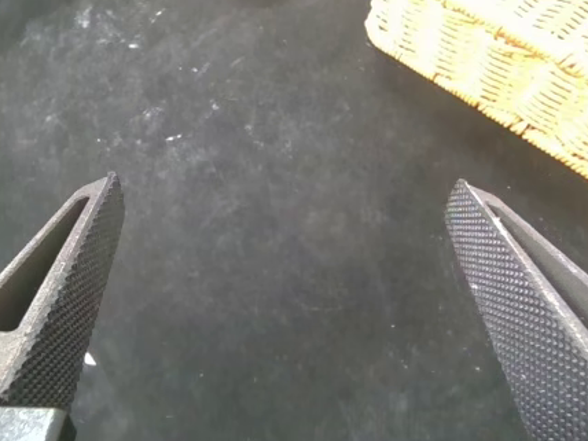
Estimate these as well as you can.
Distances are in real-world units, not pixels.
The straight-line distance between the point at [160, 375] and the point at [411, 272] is 14.8 cm.
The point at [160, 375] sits 24.0 cm from the camera.
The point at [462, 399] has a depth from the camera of 22.0 cm.
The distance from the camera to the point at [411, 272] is 24.6 cm.
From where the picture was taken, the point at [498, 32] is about 22.6 cm away.
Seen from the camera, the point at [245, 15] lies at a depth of 33.4 cm.
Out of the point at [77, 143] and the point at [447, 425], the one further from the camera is the point at [77, 143].
